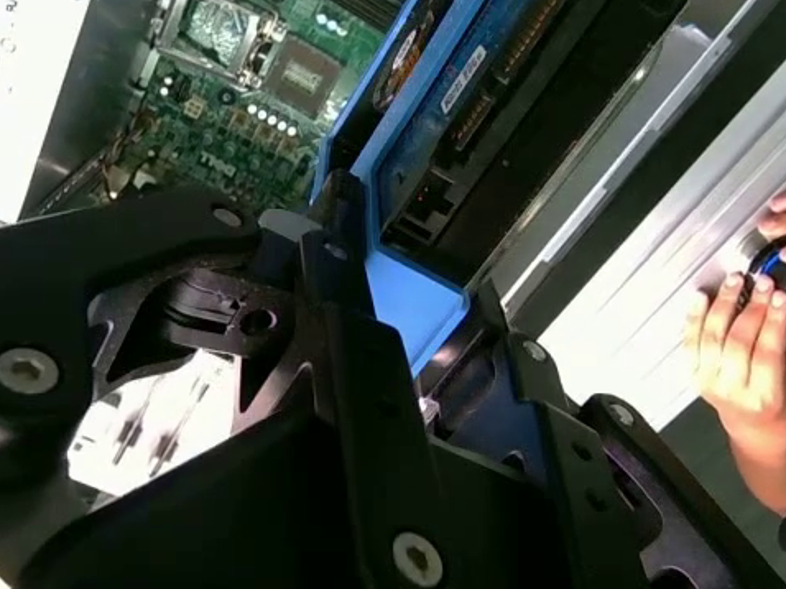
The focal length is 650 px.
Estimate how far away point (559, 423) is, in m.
0.101
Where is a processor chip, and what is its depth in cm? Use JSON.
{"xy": [303, 74], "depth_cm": 42.0}
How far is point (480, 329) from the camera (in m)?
0.134
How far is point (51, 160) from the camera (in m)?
0.335
